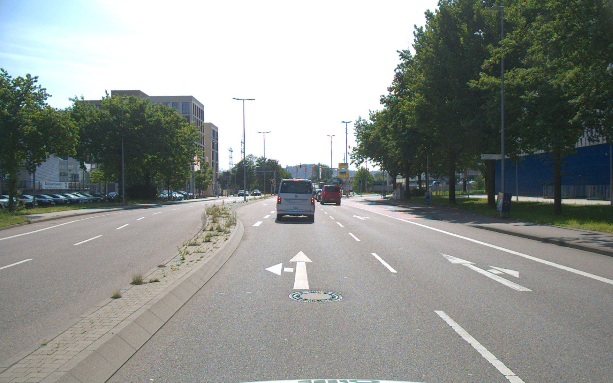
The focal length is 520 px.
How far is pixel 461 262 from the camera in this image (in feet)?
35.5

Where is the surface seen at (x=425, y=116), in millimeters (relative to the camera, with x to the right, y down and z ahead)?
(8038, -4851, 36290)

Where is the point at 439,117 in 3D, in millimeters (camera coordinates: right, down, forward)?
(8987, -4744, 36136)

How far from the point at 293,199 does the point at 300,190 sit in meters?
0.54

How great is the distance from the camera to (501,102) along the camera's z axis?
27.6 meters

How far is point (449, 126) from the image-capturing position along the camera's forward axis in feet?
127

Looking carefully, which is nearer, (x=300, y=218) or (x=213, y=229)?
(x=213, y=229)

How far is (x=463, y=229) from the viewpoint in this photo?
20.1 meters

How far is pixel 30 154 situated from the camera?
33.4 meters

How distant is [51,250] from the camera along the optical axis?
14.2m

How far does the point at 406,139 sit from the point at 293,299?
1591 inches

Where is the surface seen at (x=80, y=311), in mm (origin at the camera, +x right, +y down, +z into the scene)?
(-2875, 1468, 6426)

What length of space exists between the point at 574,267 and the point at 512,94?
63.8ft

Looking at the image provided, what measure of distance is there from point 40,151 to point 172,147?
20575 millimetres

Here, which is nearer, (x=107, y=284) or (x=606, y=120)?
(x=107, y=284)

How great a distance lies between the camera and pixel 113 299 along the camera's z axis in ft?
23.4

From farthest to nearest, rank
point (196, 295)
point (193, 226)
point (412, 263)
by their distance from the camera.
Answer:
point (193, 226)
point (412, 263)
point (196, 295)

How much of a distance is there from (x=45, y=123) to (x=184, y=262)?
101 feet

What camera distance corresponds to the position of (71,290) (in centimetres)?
796

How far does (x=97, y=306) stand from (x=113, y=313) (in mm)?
1350

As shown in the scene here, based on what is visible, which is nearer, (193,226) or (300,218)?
(193,226)

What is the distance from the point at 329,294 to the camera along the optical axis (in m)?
7.60

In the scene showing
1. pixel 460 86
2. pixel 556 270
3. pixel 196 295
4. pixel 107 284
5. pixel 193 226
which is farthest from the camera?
pixel 460 86
